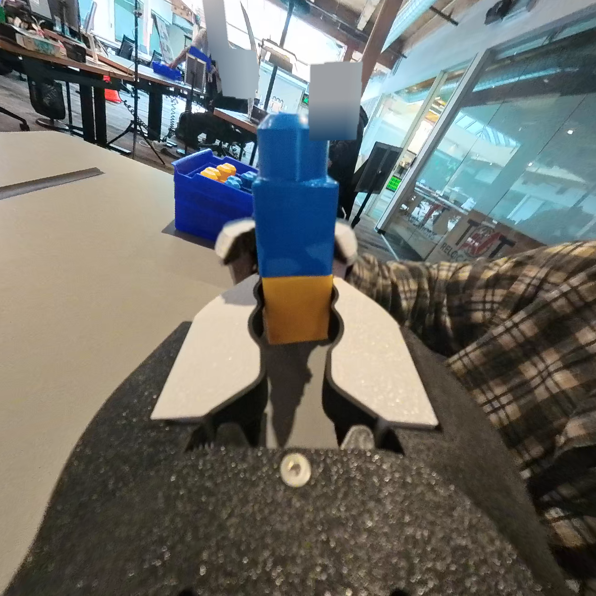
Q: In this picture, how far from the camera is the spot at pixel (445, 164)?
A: Approximately 341.6 centimetres.
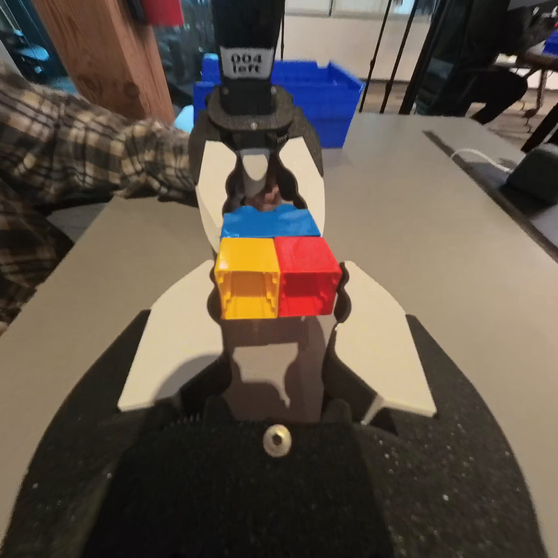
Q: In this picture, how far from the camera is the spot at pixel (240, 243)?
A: Approximately 12.9 centimetres.
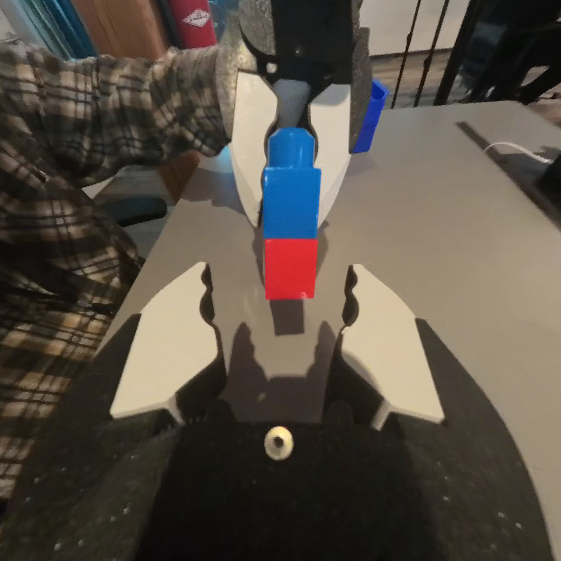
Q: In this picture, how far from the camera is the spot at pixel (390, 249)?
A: Approximately 32.5 centimetres.
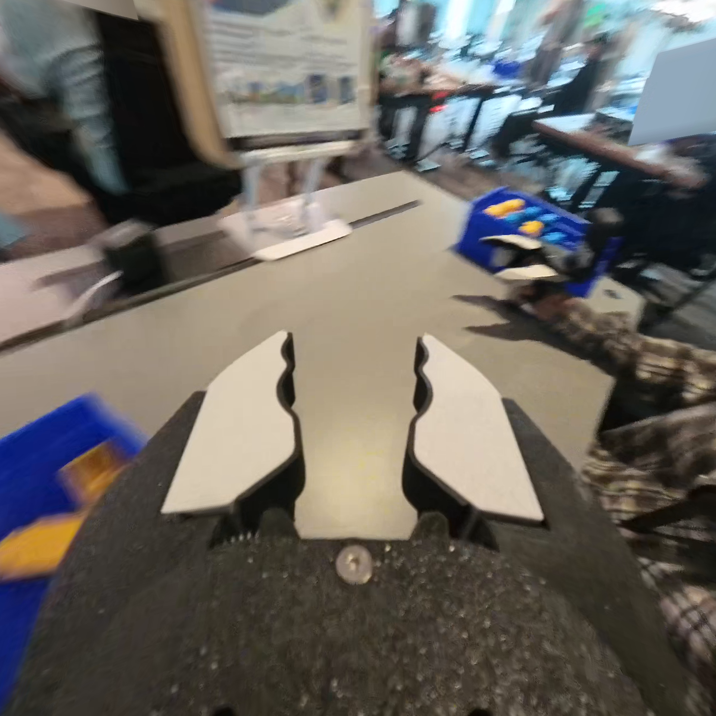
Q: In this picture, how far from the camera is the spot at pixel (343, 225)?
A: Approximately 67.4 centimetres.
